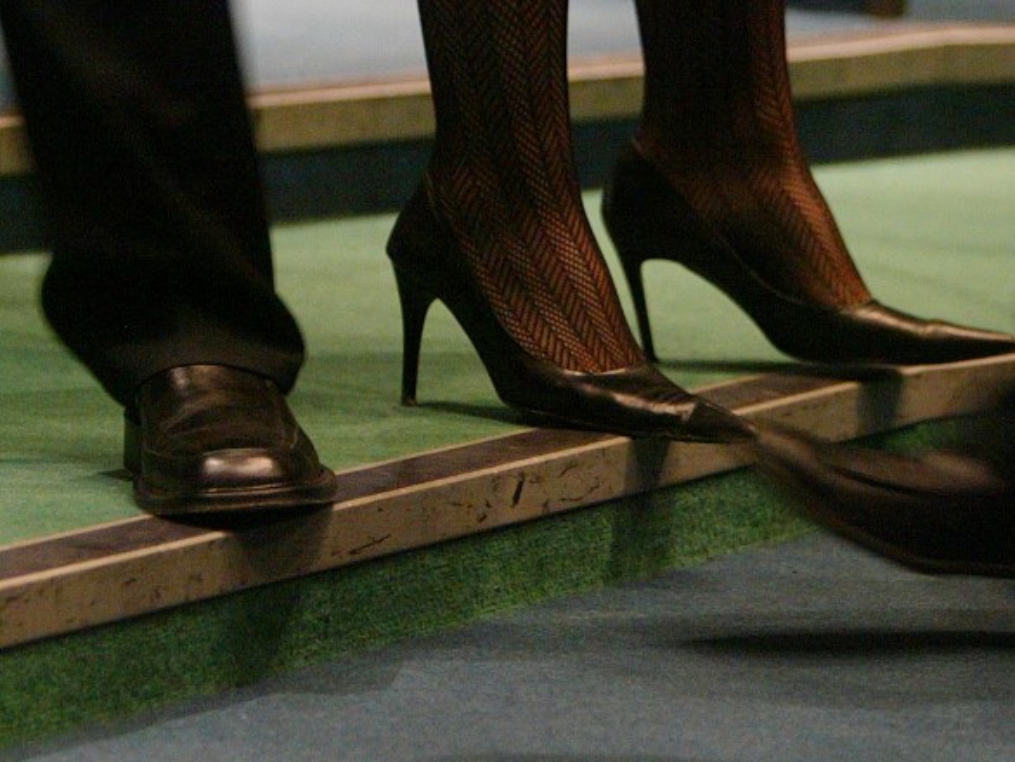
[request] Give the depth of the black leather dress shoe at column 970, row 527 relative to the camera. I need it in cm. Digits only.
[reply] 182
[request] how far away is the shoe sole at column 238, row 499 from the camera in this shot
I need it in cm. Digits only.
[reply] 177
[request] Please report the distance between the lens and pixel column 106, row 575. I need it in cm. Digits only.
[reply] 171
[request] Along the viewing direction, how far away is pixel column 584, row 295, in cm? Digits only.
[reply] 203
[request] At what distance from the camera does pixel column 711, row 605 appear, in cm? Digits only.
[reply] 198
[request] Find the depth of pixel column 738, row 206. I need it in cm. Digits only.
[reply] 222
[request] Next, the distance between the shoe sole at column 238, row 499 and the black leather dress shoe at column 970, row 527. I need it in cm. Digits only.
[reply] 39
